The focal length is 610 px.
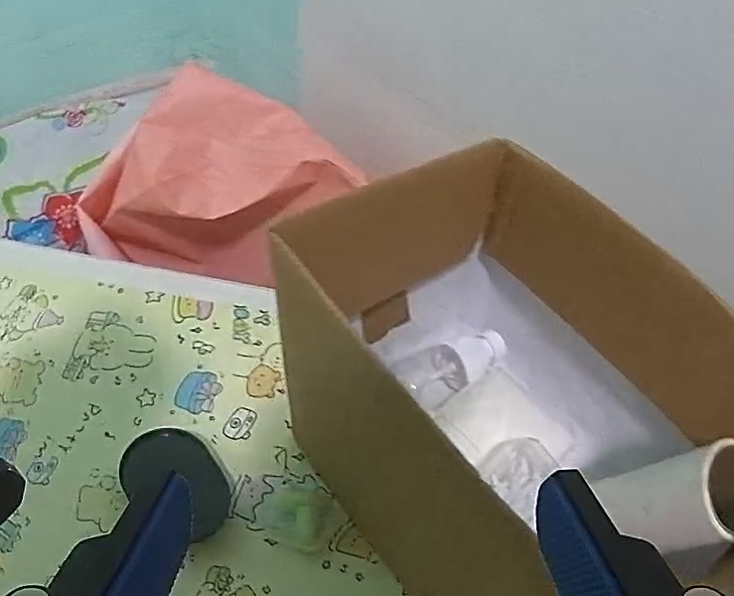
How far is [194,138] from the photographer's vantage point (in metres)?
0.449

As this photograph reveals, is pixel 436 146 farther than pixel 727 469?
Yes

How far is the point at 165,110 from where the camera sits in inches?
17.47

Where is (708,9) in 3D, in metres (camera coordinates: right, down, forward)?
(0.176, -0.150, 0.254)

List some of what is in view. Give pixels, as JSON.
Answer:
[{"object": "black oval lid", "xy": [158, 452]}, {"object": "white cardboard tube", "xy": [682, 498]}, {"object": "clear small bottle", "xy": [449, 359]}, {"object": "brown cardboard box", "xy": [393, 436]}]

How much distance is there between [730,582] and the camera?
185mm

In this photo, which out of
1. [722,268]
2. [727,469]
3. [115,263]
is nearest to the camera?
[727,469]

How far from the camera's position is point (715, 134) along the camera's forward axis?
0.928ft

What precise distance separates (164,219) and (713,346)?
374mm

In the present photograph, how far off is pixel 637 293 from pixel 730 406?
0.067m

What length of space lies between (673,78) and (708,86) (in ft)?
0.067

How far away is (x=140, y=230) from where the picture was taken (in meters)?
0.441

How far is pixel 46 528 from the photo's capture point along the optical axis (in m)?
0.295

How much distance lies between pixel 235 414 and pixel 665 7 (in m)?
0.345

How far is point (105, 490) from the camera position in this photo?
327 mm

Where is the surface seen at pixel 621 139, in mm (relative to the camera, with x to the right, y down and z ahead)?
(147, -92, 325)

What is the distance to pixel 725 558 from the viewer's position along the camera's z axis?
0.667 ft

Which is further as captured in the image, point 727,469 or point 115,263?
point 115,263
